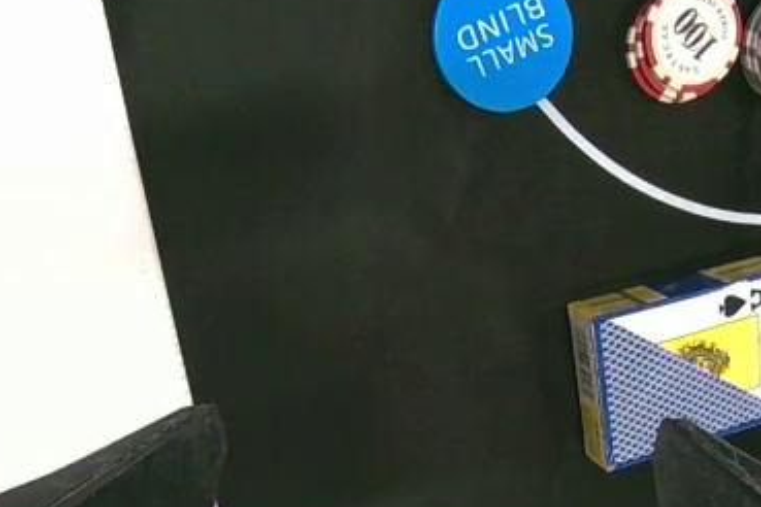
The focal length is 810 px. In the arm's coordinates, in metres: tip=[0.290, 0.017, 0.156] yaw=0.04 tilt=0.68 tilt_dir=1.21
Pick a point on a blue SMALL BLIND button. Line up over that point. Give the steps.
Blue SMALL BLIND button: at (506, 34)
Spot straight below the gripper: (326, 283)
Error right in the image ~ 0.063 m
Error up in the image ~ 0.085 m
Image right, in the arm's axes = (cos(yaw), sin(yaw)) = (cos(0.04), sin(0.04)) = (0.999, 0.040)
Image up, in the arm's axes = (-sin(yaw), cos(yaw)) = (-0.040, 0.999)
Move = error right * image right + error up * image up = 0.063 * (0.999, 0.040) + 0.085 * (-0.040, 0.999) = (0.060, 0.087) m
New position = tip + move = (0.290, 0.017) + (0.060, 0.087) = (0.350, 0.104) m
Length of the move = sqrt(0.060**2 + 0.087**2) = 0.106 m
Lined up before the move (within 0.02 m)? 0.106 >= 0.02, so no
